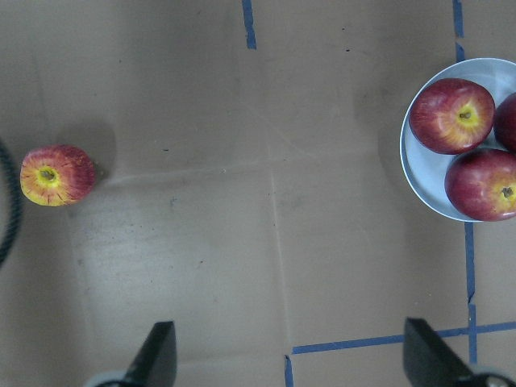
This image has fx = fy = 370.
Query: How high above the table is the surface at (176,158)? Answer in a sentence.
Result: Its height is 0.0 in.
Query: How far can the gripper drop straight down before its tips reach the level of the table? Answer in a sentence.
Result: I'd estimate 11.5 in.
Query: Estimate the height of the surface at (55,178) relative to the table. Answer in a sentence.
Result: It's 2.2 in up.
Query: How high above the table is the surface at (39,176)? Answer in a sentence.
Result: It's 2.3 in up.
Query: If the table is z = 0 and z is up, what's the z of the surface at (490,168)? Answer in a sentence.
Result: It's 2.5 in up.
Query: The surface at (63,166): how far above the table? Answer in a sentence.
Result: It's 2.1 in up.
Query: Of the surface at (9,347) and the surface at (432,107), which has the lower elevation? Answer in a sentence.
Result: The surface at (9,347) is lower.
